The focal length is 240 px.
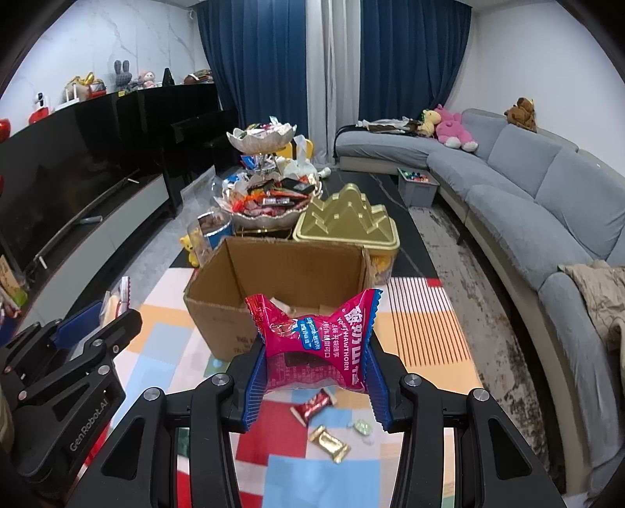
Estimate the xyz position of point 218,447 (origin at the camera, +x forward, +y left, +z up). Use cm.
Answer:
(4.4, 2.4, -4.4)

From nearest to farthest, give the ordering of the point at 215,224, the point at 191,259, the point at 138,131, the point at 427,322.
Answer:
1. the point at 427,322
2. the point at 215,224
3. the point at 191,259
4. the point at 138,131

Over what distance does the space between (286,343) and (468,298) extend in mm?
1142

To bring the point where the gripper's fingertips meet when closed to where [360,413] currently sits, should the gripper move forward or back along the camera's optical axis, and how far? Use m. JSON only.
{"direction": "forward", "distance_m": 0.173}

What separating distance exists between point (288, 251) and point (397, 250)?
20.8 cm

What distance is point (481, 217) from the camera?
0.950 m

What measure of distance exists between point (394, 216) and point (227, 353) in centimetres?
63.2

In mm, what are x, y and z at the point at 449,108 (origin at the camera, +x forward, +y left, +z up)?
(2009, -1548, 1855)

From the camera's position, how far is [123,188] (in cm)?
127.8

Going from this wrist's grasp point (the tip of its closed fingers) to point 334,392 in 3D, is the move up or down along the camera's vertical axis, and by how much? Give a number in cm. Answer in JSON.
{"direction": "down", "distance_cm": 15.0}

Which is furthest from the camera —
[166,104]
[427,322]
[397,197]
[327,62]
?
[327,62]

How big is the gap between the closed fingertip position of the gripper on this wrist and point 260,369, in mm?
49

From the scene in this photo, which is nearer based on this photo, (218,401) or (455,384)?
(218,401)

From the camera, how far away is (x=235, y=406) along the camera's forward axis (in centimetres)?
6.4

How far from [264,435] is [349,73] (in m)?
2.842

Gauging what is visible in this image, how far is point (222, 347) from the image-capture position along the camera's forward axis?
32.6 centimetres

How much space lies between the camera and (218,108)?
221.9 centimetres

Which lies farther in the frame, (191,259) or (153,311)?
(191,259)

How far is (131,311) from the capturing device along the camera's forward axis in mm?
125

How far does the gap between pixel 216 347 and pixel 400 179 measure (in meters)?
1.773

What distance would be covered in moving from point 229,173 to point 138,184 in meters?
1.167

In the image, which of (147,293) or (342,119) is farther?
(342,119)

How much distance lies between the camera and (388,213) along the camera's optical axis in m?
0.750

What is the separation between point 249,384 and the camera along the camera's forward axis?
0.237 ft

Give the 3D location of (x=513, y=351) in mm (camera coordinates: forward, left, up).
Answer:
(722, -841, -349)

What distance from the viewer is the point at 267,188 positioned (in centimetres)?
64.6

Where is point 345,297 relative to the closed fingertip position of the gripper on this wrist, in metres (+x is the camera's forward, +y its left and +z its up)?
(0.293, -0.050, -0.014)
